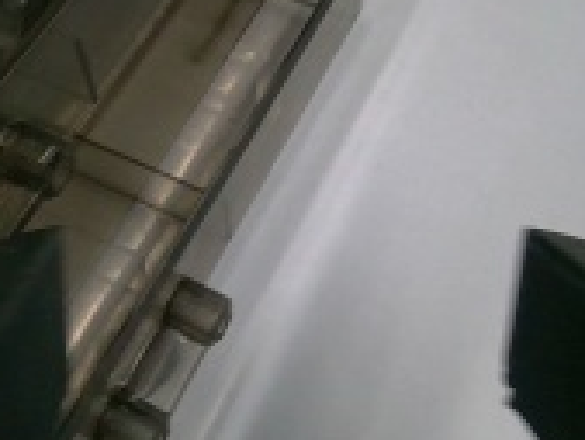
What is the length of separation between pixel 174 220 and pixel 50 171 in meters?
0.06

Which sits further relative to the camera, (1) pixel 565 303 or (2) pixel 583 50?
(2) pixel 583 50

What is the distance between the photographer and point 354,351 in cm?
16.4

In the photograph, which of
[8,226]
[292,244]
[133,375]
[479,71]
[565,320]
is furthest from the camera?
[479,71]

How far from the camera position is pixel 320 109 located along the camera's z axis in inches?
7.59

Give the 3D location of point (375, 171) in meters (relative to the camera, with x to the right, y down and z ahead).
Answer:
(0.020, -0.012, 0.185)

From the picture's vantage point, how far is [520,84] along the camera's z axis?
199 mm

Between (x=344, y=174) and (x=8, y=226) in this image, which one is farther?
(x=344, y=174)

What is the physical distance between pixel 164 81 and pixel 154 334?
2.91 inches

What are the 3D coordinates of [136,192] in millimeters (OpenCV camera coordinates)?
(-38, -7, 178)

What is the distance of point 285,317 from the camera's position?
0.17 metres

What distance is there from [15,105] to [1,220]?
0.02 meters

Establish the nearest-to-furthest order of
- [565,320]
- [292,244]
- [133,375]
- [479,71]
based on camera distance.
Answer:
[565,320] → [133,375] → [292,244] → [479,71]

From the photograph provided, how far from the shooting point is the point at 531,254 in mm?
95

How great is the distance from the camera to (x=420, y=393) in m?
0.16

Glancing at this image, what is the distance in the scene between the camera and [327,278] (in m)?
0.17

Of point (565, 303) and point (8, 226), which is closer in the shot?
point (565, 303)

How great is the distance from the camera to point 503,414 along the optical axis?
0.524 feet

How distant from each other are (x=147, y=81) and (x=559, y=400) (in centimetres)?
13.7

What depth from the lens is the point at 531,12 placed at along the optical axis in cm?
21.1

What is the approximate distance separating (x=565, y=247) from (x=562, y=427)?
0.02 meters

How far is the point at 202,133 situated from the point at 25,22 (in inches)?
3.07

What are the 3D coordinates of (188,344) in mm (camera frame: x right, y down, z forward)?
(-23, 27, 162)
